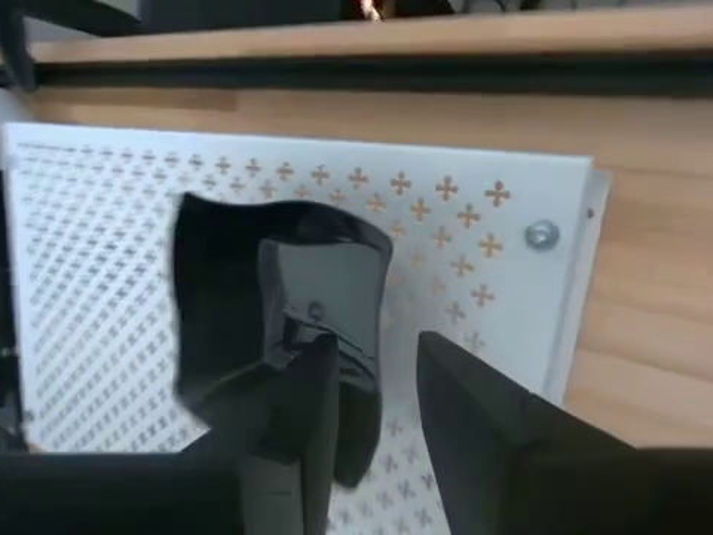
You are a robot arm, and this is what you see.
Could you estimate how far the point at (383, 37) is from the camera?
29.1 centimeters

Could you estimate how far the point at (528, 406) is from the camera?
7.1 centimeters

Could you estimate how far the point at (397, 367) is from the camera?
17.2 centimeters

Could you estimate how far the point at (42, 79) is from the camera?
46.8 centimeters

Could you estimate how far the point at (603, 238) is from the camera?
25.4 centimeters

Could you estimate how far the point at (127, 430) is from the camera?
26.3 centimeters

